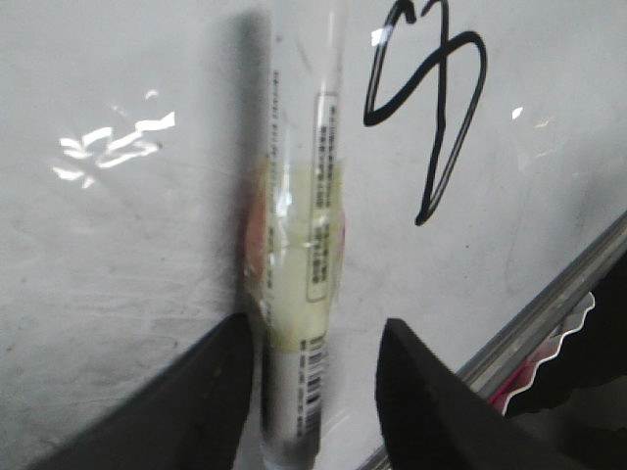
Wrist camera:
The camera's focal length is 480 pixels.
1. Please say distance from gripper finger tip until the marker.
From the fingertips, the distance to the marker comes to 31mm.
